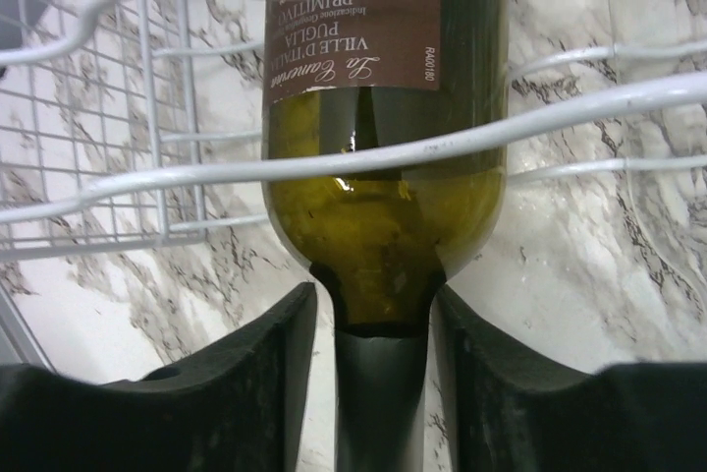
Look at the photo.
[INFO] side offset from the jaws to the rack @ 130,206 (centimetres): 13.7 to the left
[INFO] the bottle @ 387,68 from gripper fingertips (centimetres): 7.7
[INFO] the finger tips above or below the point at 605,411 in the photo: above
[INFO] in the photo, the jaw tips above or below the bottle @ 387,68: below
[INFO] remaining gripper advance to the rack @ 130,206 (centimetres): 8.1
